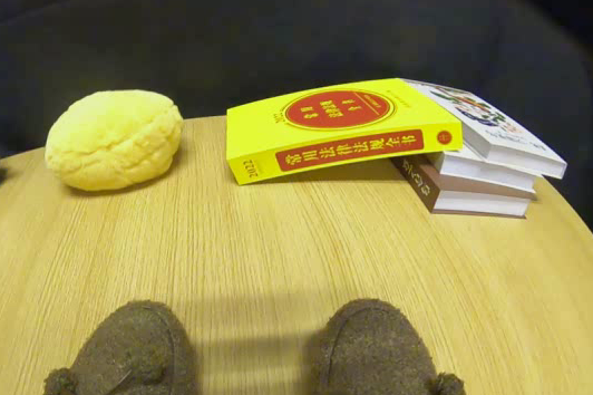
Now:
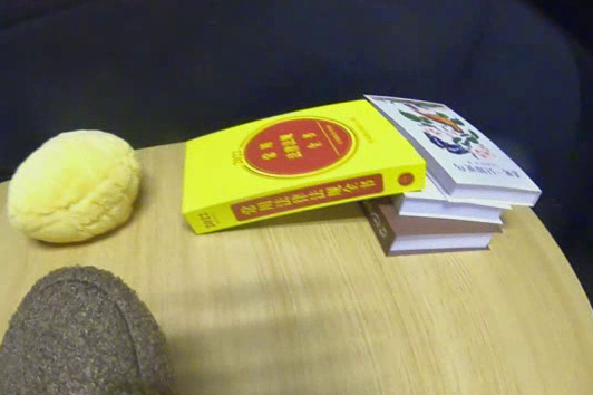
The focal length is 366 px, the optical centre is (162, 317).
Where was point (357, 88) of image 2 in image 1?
[387, 73]
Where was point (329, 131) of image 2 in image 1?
[367, 98]
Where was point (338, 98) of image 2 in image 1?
[371, 78]
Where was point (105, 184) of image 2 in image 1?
[149, 127]
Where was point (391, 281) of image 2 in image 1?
[439, 234]
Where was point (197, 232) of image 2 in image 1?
[240, 182]
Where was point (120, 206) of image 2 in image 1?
[162, 153]
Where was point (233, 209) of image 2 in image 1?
[278, 157]
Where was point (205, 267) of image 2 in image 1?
[250, 212]
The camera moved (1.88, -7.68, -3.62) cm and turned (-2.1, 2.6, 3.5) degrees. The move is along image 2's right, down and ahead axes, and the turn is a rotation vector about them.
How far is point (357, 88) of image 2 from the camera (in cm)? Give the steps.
Match in image 1: (387, 73)
Lens distortion: too large to triangulate
Estimated depth ≈ 42.5 cm
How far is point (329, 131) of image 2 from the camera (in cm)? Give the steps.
Match in image 1: (367, 98)
Lens distortion: too large to triangulate
Estimated depth ≈ 35.1 cm
